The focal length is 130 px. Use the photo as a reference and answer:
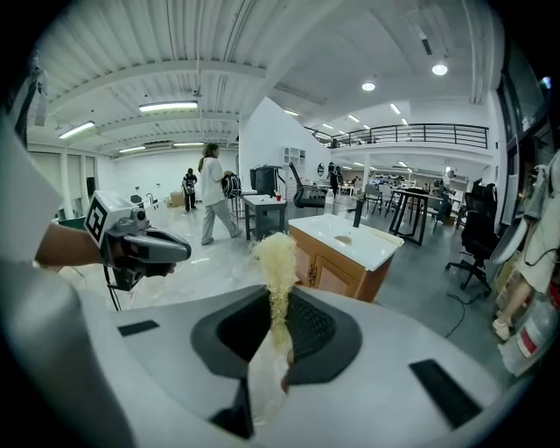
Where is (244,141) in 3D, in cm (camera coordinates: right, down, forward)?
(-91.7, -203.7, 304.7)

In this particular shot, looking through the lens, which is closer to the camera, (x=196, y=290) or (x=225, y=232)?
(x=196, y=290)

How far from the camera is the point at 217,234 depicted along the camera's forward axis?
248.3cm

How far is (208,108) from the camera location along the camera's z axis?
245.0 cm

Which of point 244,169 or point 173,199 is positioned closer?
point 244,169

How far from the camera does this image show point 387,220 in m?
2.57

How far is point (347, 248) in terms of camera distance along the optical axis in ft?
1.85

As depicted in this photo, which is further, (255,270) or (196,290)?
(255,270)

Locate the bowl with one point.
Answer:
(343, 239)

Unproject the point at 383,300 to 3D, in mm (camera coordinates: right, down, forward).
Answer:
(804, 624, 778)

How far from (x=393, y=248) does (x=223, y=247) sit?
214.7cm

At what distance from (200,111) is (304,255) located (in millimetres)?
3676

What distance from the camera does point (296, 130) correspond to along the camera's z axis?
13.909 feet

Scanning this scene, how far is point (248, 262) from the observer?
66.39 inches

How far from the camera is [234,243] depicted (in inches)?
85.96

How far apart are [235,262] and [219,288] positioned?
484 millimetres

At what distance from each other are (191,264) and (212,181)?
1.24 m

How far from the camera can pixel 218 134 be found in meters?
4.25
